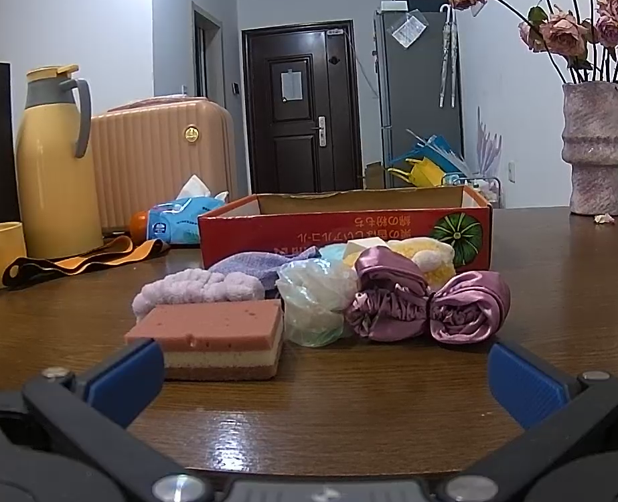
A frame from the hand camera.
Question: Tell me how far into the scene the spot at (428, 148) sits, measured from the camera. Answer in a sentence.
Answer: The depth of the spot at (428, 148) is 293 cm.

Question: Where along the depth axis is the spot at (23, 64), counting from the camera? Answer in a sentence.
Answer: The spot at (23, 64) has a depth from the camera of 300 cm.

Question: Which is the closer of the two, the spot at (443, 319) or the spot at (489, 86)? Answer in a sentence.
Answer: Of the spot at (443, 319) and the spot at (489, 86), nearest the camera position is the spot at (443, 319).

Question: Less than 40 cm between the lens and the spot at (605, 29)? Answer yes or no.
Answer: No

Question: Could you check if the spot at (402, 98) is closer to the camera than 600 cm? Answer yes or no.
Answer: Yes

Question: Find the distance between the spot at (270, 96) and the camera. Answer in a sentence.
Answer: The camera is separated from the spot at (270, 96) by 502 cm.

